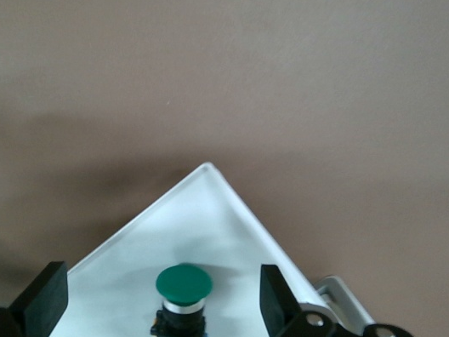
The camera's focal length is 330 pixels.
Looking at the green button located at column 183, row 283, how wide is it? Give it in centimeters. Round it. 3 cm
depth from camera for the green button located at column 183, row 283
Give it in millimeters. 224 mm
